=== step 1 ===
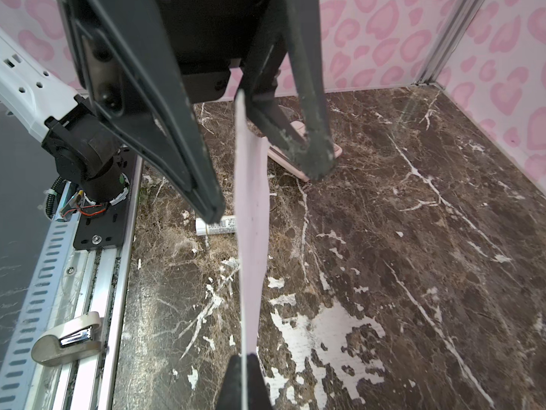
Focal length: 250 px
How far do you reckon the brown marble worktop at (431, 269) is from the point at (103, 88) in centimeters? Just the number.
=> 44.0
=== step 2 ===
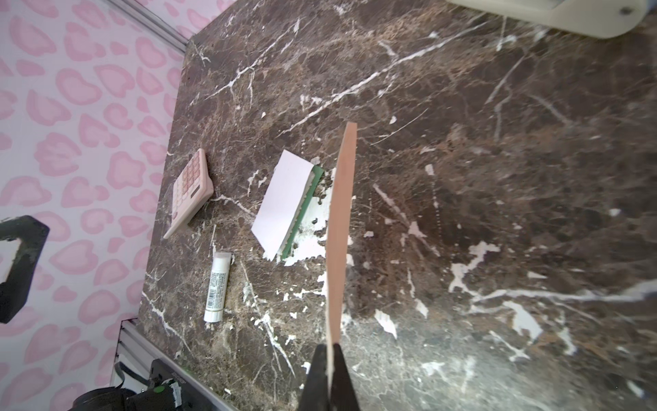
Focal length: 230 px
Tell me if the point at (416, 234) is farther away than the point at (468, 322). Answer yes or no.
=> yes
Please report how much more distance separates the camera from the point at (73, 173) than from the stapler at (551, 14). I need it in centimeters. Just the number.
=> 33.5
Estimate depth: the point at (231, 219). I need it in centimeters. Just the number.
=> 39.0
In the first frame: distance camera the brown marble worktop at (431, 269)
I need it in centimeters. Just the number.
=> 39.8
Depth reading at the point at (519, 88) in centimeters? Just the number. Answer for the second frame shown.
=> 19.3
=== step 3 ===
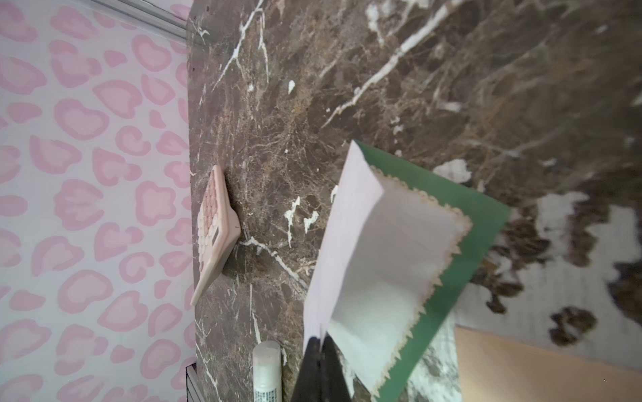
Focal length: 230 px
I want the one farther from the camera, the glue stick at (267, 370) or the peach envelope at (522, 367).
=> glue stick
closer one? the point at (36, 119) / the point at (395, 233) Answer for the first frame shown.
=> point at (36, 119)
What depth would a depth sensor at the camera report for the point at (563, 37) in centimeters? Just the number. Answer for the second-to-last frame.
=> 18.2
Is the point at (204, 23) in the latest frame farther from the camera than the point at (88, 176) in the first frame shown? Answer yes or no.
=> yes
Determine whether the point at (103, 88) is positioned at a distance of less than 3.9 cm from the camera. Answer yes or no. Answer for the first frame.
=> no
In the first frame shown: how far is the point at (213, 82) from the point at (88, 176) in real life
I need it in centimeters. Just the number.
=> 29.0
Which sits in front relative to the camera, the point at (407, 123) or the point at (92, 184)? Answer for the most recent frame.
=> point at (407, 123)
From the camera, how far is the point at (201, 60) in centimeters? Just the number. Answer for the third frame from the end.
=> 12.5
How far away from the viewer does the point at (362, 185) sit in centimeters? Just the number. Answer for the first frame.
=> 47.6
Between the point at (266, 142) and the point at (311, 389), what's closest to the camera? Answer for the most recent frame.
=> point at (311, 389)
